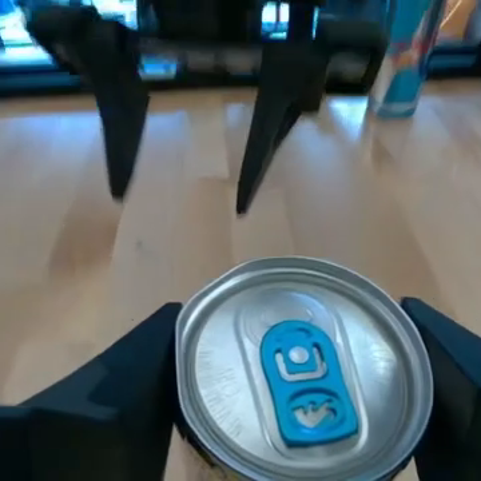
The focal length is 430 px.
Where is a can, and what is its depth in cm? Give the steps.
Position in the image: (306, 374)
Edges: (177, 368), (430, 368)
Size in pixels = 430 − 177 = 253 px
Real size ≈ 4.5 cm
Distance = focal length × real size / size in pixels = 430 × 4.5 / 253 = 7.6 cm
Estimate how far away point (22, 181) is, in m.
0.406
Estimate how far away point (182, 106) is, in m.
0.505
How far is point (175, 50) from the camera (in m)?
0.225
